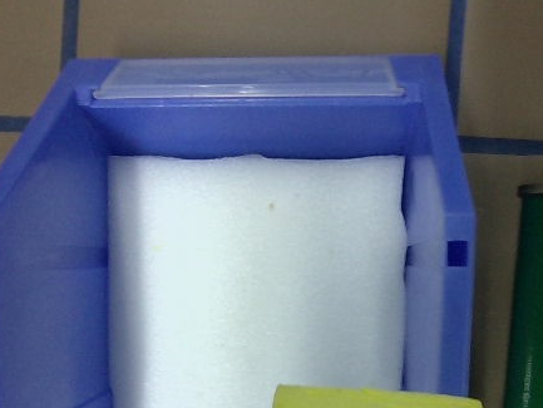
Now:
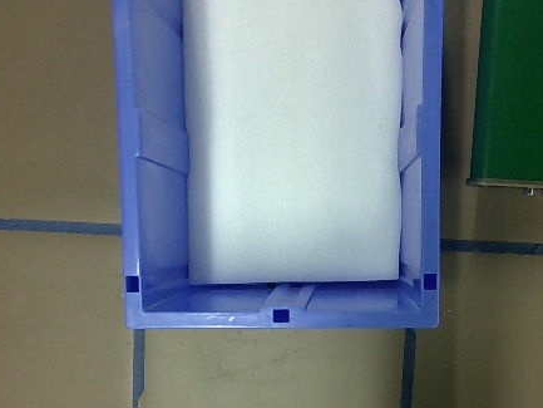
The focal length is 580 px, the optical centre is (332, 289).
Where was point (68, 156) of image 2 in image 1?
out of view
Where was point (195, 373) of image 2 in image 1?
out of view
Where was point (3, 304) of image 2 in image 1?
out of view
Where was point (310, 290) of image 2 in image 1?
out of view
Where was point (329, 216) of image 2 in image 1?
out of view
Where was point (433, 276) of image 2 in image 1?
out of view
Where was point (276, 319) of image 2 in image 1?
out of view
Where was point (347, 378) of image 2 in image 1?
out of view
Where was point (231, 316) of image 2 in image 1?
out of view
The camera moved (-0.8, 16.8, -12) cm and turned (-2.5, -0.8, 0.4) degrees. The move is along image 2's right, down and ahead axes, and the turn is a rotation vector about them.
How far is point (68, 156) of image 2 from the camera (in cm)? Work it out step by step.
Match in image 1: out of view, so can't triangulate
Depth ≈ 49.9 cm
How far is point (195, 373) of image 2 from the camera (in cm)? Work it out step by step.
Match in image 1: out of view, so can't triangulate
Depth ≈ 51.3 cm
